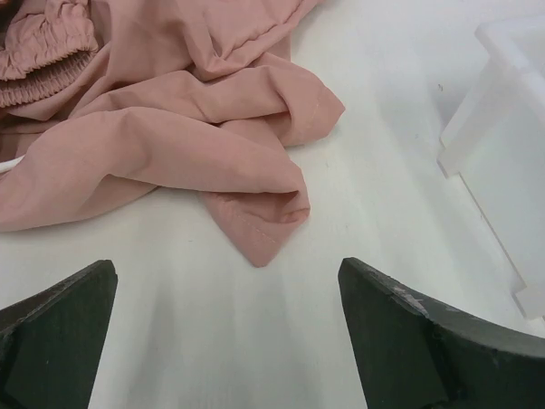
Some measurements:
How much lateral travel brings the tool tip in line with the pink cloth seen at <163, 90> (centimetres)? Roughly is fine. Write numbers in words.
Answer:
four centimetres left
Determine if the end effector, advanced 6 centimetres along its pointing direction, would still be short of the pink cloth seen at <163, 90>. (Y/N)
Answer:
Y
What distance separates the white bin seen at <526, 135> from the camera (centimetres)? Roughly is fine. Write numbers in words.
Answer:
eighteen centimetres
